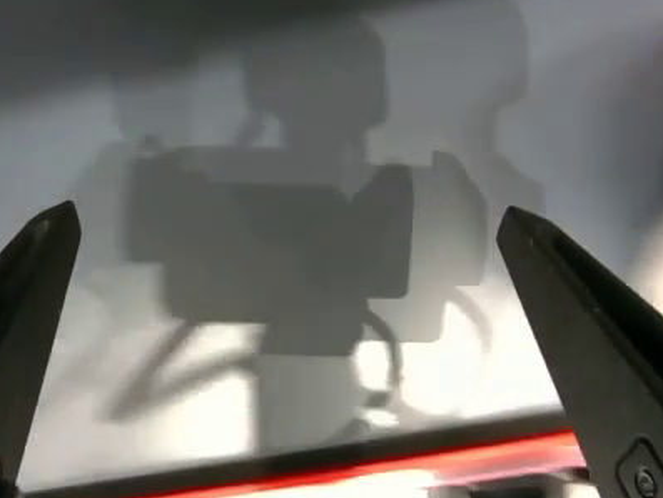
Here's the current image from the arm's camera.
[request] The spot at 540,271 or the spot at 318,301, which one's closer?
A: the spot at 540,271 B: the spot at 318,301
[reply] A: the spot at 540,271
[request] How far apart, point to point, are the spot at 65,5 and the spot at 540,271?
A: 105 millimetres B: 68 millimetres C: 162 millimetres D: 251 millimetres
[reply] C: 162 millimetres
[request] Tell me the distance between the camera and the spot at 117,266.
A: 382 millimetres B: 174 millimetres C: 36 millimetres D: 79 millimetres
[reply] B: 174 millimetres
